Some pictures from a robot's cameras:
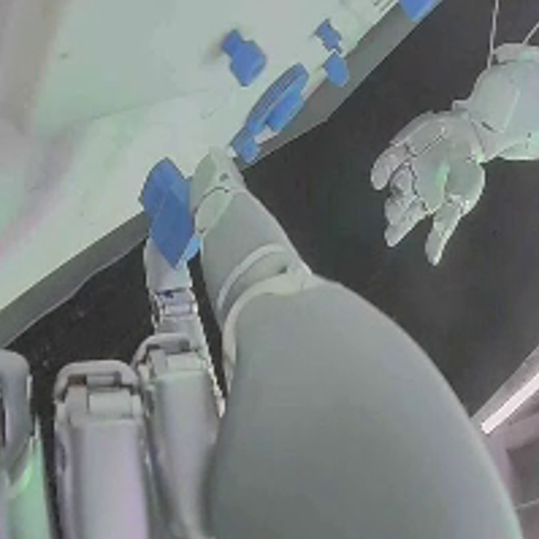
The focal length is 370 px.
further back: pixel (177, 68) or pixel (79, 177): pixel (79, 177)
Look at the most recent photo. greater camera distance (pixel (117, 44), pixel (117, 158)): pixel (117, 158)
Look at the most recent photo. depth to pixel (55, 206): 14.0 cm
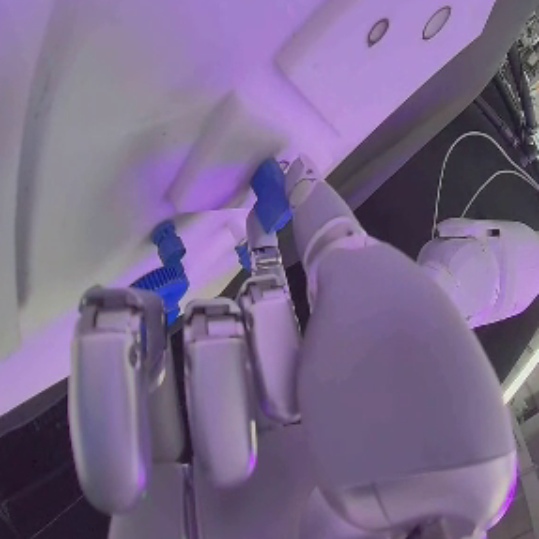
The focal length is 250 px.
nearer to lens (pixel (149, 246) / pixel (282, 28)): pixel (282, 28)
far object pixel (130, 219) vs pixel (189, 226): pixel (189, 226)
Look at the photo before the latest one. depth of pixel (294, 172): 100.4 cm
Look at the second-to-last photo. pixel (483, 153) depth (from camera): 36.1 cm
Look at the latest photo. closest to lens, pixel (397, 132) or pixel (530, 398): pixel (397, 132)
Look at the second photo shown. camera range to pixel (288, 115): 11.7 cm
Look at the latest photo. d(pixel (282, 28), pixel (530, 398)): 372.4 cm
